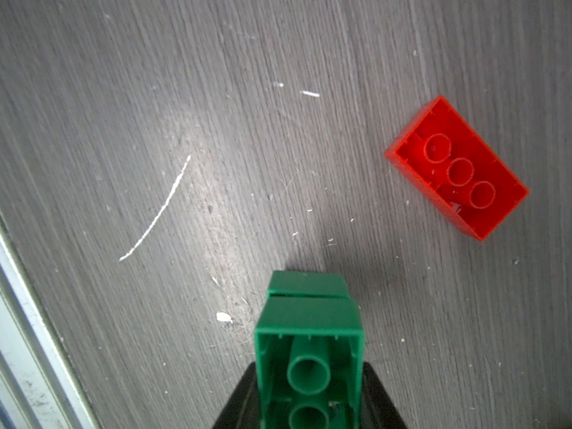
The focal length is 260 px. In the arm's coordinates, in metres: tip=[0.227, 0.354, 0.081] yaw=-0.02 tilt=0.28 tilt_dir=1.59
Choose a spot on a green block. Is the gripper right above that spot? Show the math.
Green block: at (308, 330)
Where the gripper would land: (317, 374)
Offset right in the picture ≈ -0.003 m
Offset up in the picture ≈ 0.028 m
Picture right, in the arm's axes = (cos(yaw), sin(yaw)) = (cos(-0.02), sin(-0.02)) = (1.000, -0.020)
Picture up, in the arm's axes = (-sin(yaw), cos(yaw)) = (0.020, 1.000)
Move = offset right × picture right + offset up × picture up = -0.003 × (1.000, -0.020) + 0.028 × (0.020, 1.000) = (-0.002, 0.028) m
New position = tip + move = (0.227, 0.354) + (-0.002, 0.028) = (0.225, 0.382) m
Distance to move = √((-0.002)² + 0.028²) = 0.028 m
Lined up (within 0.02 m)? 0.028 ≥ 0.02, so no
